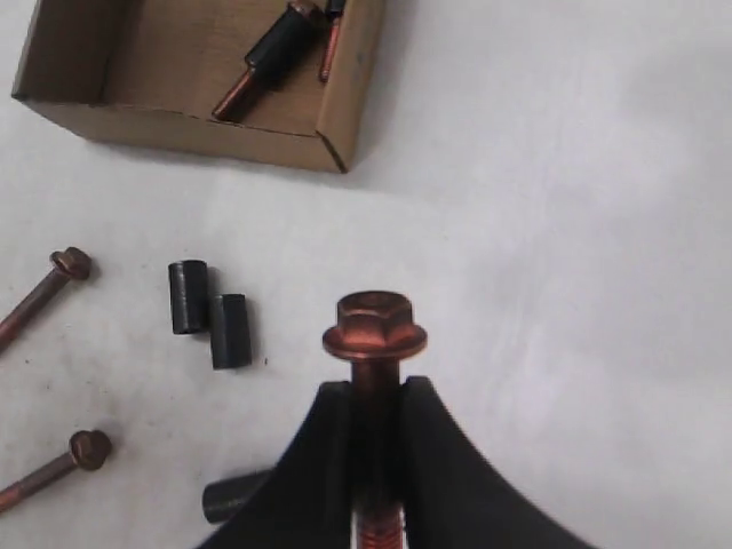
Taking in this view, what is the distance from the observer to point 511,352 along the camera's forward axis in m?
0.248

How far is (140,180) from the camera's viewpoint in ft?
0.956

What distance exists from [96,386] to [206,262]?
0.274ft

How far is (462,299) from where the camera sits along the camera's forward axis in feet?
0.838

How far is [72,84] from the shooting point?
280mm

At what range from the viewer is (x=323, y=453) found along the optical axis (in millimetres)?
82

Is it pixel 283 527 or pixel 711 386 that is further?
pixel 711 386

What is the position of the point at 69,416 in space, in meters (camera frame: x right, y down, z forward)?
(-0.147, 0.080, 0.277)

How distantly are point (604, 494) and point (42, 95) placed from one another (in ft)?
0.997

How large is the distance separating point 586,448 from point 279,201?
0.177m

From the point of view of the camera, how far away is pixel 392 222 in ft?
0.874

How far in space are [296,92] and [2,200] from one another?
16.8 cm

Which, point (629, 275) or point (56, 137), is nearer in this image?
point (629, 275)

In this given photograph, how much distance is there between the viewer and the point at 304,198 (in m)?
0.275

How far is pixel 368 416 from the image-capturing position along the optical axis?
0.333ft

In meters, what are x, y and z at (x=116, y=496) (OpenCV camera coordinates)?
(-0.120, 0.114, 0.267)

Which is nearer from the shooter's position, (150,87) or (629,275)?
(629,275)

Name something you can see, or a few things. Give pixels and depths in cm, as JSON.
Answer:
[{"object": "copper-coloured bolt", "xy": [374, 332], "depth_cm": 10.2}]
